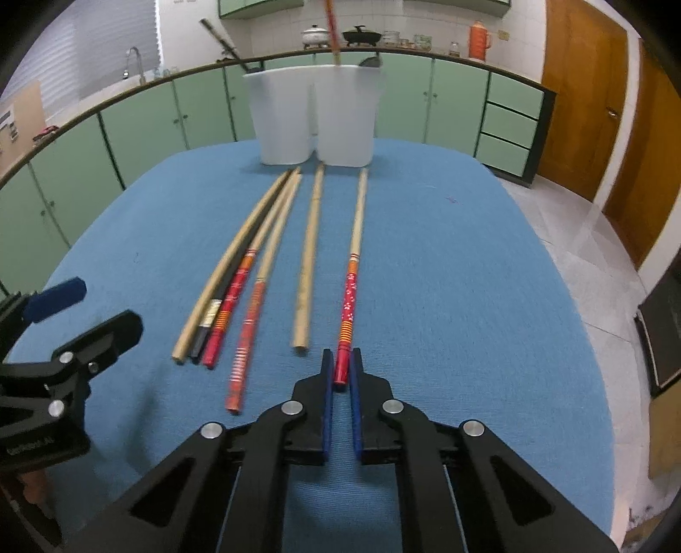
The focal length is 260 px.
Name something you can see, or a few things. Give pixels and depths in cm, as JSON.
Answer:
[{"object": "bins", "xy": [340, 123], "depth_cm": 23.8}, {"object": "red chopstick", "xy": [348, 297], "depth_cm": 14.9}]

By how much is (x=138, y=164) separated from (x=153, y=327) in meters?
1.458

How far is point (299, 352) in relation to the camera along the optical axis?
0.130m

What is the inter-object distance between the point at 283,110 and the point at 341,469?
0.309 meters

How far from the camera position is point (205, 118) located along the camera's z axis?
49.16 inches

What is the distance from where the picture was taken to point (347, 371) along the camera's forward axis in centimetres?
12.1

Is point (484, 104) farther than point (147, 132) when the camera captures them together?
Yes

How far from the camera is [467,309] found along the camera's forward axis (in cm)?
14.7

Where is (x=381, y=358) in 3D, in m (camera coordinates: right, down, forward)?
(0.021, 0.035, 0.128)

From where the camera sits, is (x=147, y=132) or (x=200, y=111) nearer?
(x=147, y=132)

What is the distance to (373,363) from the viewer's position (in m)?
0.126

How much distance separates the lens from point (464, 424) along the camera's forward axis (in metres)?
0.067

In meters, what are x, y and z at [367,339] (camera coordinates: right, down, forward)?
(0.014, 0.026, 0.135)

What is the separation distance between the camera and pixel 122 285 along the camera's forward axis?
0.536 feet

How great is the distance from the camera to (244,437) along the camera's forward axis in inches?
2.72

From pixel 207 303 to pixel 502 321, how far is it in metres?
0.183

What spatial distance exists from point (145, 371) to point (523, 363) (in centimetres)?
22.2

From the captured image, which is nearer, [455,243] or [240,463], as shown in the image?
[240,463]
